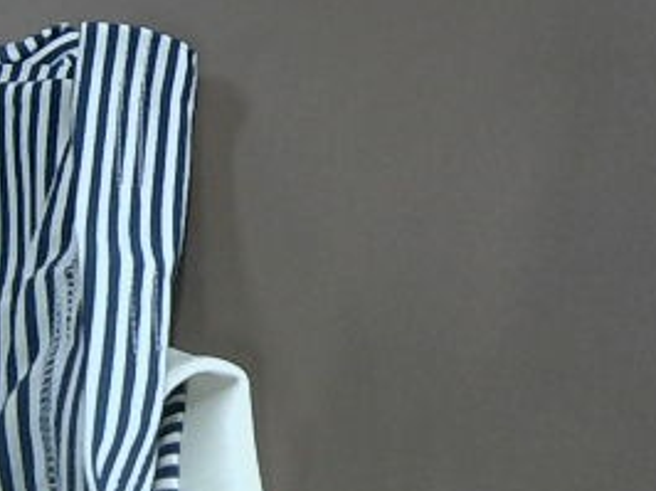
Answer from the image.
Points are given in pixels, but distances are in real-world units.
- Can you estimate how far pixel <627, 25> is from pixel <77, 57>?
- 16.6 cm
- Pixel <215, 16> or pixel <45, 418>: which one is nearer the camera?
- Pixel <45, 418>
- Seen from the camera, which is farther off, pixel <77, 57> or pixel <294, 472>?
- Pixel <77, 57>
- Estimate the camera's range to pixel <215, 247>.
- 34.7 cm
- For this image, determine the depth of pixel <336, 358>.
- 31.7 cm
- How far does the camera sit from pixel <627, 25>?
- 32.4 cm
